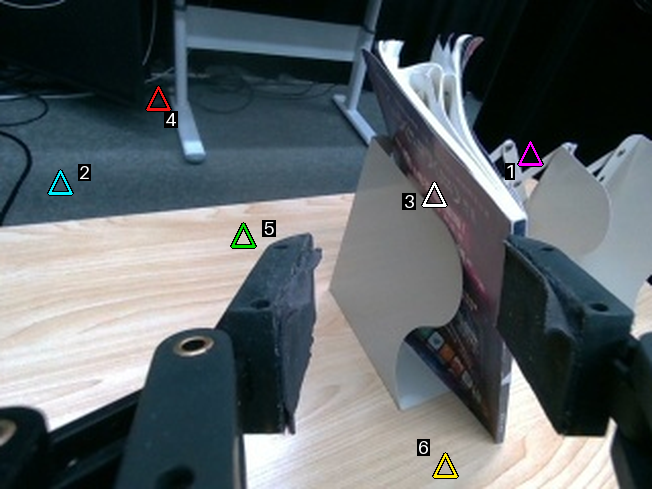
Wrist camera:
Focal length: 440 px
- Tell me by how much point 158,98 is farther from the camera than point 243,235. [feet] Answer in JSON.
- {"value_ft": 4.6}
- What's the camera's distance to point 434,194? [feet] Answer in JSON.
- {"value_ft": 0.8}
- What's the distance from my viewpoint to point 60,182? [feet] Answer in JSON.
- {"value_ft": 4.6}
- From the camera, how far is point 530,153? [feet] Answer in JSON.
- {"value_ft": 4.8}
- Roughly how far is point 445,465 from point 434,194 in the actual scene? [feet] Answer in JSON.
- {"value_ft": 0.7}
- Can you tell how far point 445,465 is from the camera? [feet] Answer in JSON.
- {"value_ft": 1.1}
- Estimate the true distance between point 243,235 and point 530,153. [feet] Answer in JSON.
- {"value_ft": 4.3}
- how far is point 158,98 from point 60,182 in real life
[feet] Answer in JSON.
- {"value_ft": 2.1}
